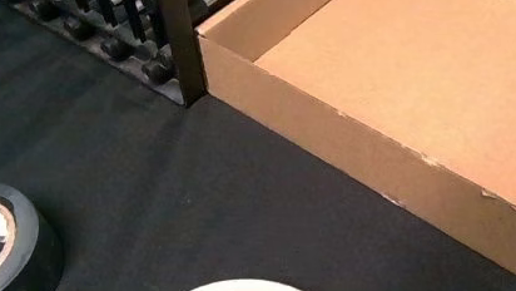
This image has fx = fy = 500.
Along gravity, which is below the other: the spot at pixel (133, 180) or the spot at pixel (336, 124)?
The spot at pixel (133, 180) is lower.
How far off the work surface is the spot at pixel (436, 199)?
Its height is 0.018m.
